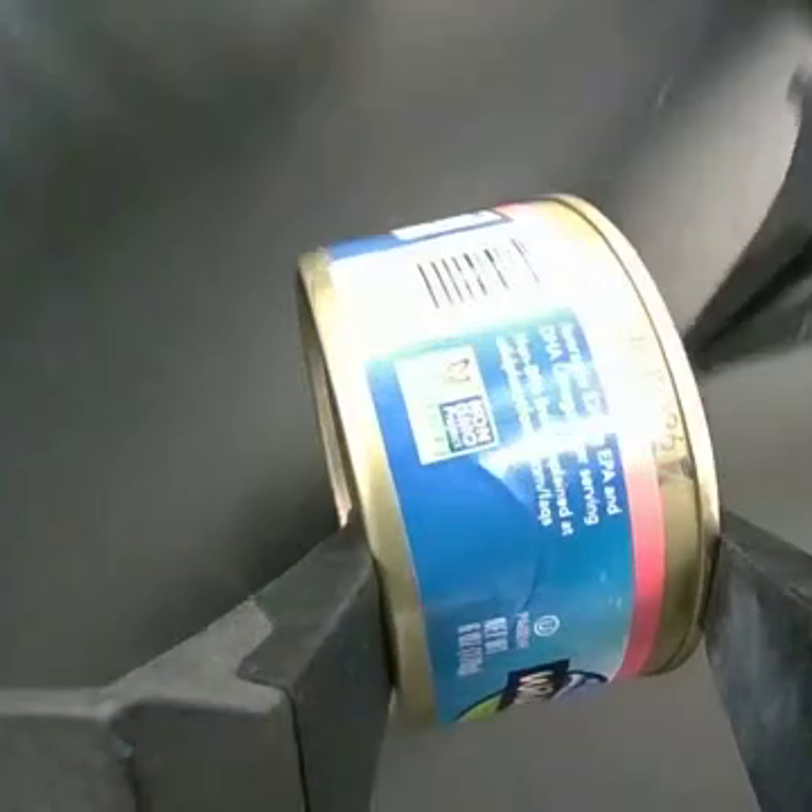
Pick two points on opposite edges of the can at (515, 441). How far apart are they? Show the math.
Real span ≈ 7.1 cm
Opposite edges: (462, 218), (576, 692)
Span in pixels = sqrt((576 - 462)^2 + (692 - 218)^2) = 488 px
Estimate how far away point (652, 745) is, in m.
0.234
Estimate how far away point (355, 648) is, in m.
0.071
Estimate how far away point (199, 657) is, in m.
0.062
